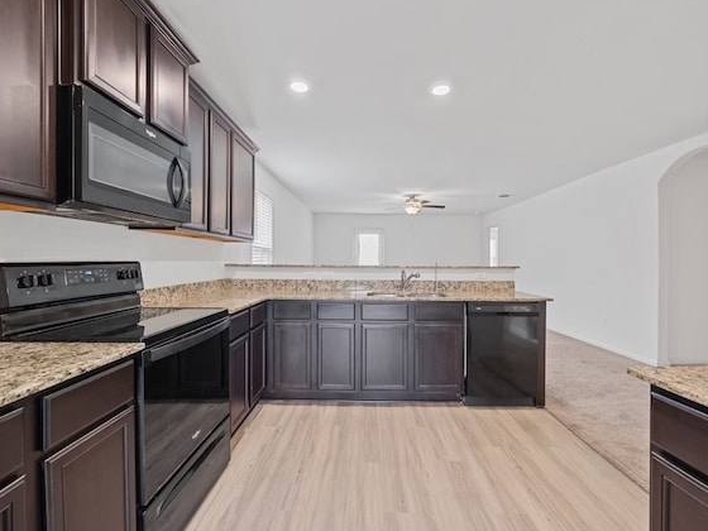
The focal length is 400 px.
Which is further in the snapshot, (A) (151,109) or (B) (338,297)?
(B) (338,297)

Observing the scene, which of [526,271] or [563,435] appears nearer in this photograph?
[563,435]

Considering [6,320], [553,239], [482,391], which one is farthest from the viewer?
[553,239]

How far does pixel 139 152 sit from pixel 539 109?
113 inches

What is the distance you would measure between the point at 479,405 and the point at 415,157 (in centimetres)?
276

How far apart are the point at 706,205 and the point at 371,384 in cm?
430

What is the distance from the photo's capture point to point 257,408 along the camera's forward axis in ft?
10.7

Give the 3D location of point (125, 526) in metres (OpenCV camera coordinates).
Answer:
(-0.82, 0.93, 1.44)

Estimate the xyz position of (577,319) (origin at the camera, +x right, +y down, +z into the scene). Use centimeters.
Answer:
(337, 81, 609)

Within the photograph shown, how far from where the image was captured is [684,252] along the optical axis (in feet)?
14.8

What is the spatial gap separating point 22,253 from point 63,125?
0.67 metres

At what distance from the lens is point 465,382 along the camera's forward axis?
3339mm

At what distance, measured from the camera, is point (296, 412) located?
3.20 metres

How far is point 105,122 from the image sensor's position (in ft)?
5.03

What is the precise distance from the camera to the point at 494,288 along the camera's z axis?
12.6 ft

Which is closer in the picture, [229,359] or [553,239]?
[229,359]

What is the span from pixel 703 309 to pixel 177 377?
17.9 feet

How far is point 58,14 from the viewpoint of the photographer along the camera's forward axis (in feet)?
4.61

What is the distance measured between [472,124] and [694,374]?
2773mm

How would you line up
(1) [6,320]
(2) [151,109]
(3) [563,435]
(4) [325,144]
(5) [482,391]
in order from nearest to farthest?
1. (1) [6,320]
2. (2) [151,109]
3. (3) [563,435]
4. (5) [482,391]
5. (4) [325,144]

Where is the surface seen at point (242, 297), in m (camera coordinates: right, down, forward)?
(-0.94, 0.27, 3.40)

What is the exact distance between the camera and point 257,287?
3.91 meters

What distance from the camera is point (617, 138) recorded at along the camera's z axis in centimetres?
398
